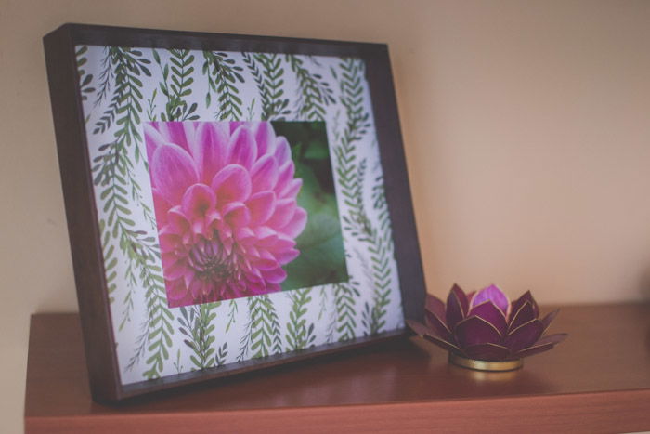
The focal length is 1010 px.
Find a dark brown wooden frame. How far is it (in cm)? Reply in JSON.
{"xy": [88, 211], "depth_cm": 73.0}
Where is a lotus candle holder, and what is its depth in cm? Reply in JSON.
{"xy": [487, 329], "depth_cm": 79.4}
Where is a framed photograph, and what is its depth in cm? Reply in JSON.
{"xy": [230, 200], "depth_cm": 80.7}
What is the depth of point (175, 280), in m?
0.776
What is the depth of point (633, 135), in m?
1.039
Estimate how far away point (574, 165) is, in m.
1.027
